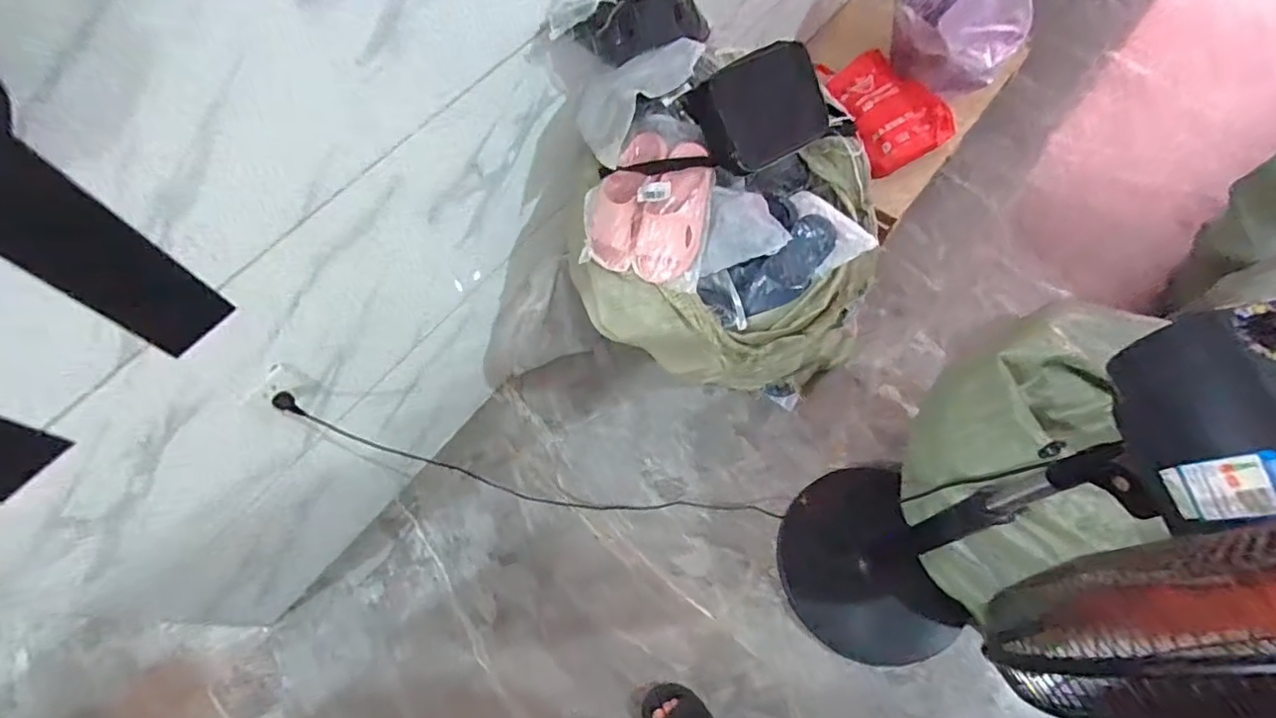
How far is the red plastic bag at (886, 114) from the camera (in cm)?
168.6
